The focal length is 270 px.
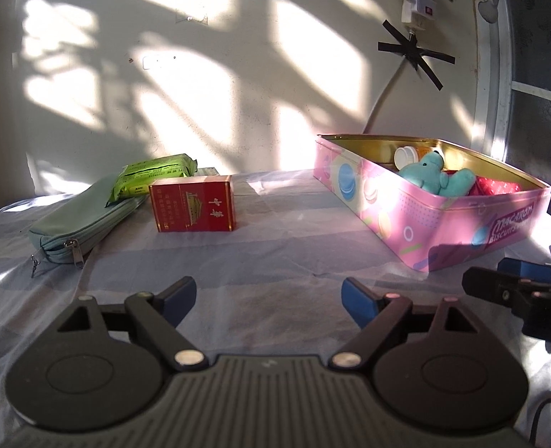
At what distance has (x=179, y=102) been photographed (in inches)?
15.79

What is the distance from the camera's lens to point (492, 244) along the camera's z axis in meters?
0.223

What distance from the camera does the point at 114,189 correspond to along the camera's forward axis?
0.299m

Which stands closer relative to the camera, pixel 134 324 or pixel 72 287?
pixel 134 324

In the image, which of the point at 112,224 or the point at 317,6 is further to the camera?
the point at 317,6

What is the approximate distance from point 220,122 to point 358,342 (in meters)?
0.439

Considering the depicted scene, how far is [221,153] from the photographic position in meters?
0.463

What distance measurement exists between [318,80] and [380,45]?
0.161m

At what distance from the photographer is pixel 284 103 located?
1.446 ft

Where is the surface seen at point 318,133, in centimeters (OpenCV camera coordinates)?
(8.3, -17.0, 48.2)

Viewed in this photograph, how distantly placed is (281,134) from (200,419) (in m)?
0.474

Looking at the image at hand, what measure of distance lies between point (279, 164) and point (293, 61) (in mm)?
195

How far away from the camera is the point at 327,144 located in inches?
14.89

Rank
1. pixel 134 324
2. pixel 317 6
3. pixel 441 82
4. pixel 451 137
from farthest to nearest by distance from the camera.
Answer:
pixel 451 137 > pixel 441 82 > pixel 317 6 > pixel 134 324

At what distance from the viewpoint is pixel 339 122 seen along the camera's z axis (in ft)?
1.567

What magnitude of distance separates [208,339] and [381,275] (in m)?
0.149

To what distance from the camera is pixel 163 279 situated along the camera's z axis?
0.211m

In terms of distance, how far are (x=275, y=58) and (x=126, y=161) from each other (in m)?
0.324

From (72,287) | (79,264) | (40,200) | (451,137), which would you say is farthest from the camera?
(451,137)

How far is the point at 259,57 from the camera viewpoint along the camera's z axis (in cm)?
39.2

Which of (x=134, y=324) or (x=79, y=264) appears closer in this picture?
(x=134, y=324)

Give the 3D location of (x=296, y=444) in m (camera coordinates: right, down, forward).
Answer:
(0.004, 0.040, 0.037)

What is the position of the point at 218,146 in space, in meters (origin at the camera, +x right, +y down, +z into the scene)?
(-0.101, -0.139, 0.455)
